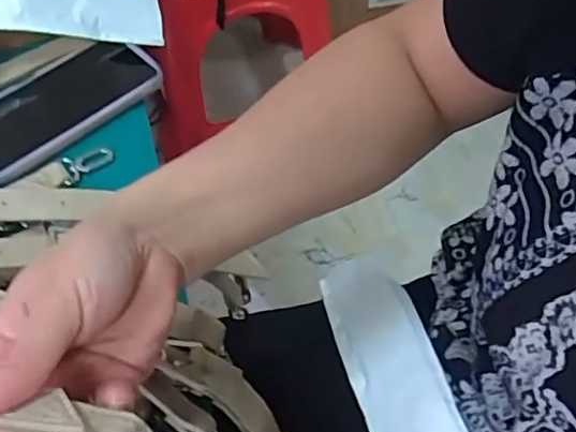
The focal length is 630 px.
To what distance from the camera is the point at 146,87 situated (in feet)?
1.67

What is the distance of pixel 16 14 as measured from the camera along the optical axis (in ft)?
1.64

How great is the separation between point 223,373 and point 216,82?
1.29 m

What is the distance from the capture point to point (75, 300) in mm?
257

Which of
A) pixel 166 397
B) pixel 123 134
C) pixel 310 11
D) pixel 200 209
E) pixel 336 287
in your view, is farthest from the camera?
pixel 310 11

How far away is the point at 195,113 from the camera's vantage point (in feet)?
4.08

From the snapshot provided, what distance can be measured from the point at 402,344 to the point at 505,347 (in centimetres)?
20.8

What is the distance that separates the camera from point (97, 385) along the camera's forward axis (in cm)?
27.5

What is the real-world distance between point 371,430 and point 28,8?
0.43m

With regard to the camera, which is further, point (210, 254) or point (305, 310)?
point (305, 310)

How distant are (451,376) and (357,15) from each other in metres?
1.27

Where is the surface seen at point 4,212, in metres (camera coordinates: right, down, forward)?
(-0.192, -0.002, 0.412)

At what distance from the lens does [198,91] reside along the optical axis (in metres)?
1.20

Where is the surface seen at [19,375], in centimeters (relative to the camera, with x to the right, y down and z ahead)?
(-10.2, 6.1, 23.4)

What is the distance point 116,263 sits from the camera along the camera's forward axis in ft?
0.89

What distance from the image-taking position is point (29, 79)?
523 mm

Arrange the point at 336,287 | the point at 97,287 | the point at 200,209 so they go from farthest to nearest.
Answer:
the point at 336,287 → the point at 200,209 → the point at 97,287

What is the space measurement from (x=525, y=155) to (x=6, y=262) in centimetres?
29.9

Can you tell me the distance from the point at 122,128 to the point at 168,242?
22.8 centimetres

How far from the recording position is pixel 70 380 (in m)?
0.27

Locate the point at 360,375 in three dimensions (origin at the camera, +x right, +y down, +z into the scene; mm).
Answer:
(54, 120, 483)

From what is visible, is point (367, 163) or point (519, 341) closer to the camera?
point (519, 341)

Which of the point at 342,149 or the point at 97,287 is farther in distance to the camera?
the point at 342,149
